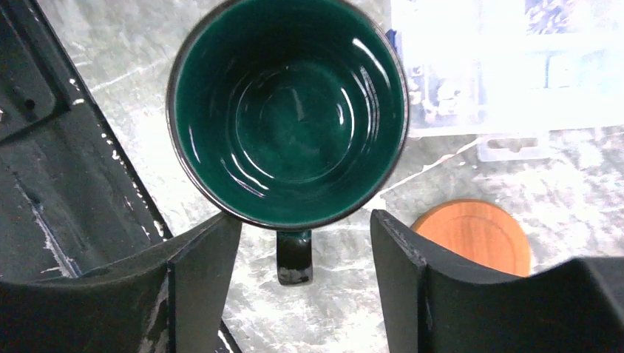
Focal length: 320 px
i need the depth for the spot at pixel <226, 320>
Measure in centimetres. -> 22.0 cm
i need the depth for the spot at pixel <64, 95>
Measure in centimetres. -> 20.2 cm
i need the depth for the spot at pixel <365, 325>
Measure in centimetres. -> 22.3 cm
i need the depth for the spot at pixel <302, 51>
Measure in centimetres. -> 14.1 cm
i need the depth for the spot at pixel <49, 120>
Measure in centimetres. -> 20.1 cm
i need the depth for the spot at pixel <88, 81>
Measure in centimetres. -> 20.3 cm
The spot at pixel <365, 325> from the spot at pixel <88, 81>, distance? Measure in centimetres. -> 24.3 cm
